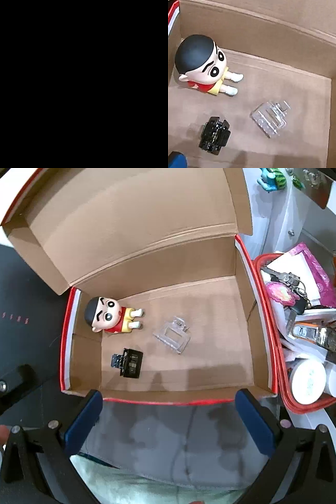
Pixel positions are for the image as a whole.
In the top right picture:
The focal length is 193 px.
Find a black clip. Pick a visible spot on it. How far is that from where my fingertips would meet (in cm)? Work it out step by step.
Where the fingertips would meet: at (268, 149), depth ≈ 13.1 cm
Black clip: at (214, 136), depth ≈ 24.5 cm
Ahead = object depth - fingertip depth = 24.5 - 13.1 = 11.4 cm
Right of the fingertips ≈ -7.2 cm
Down from the fingertips ≈ 1.4 cm
Distance = √(ahead² + right² + down²) = √(11.4² + (-7.2)² + 1.4²) = 13.6 cm
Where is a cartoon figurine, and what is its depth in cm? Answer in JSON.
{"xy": [205, 70], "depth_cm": 23.1}
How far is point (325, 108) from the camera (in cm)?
37.0
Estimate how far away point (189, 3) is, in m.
0.21
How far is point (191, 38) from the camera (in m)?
0.23
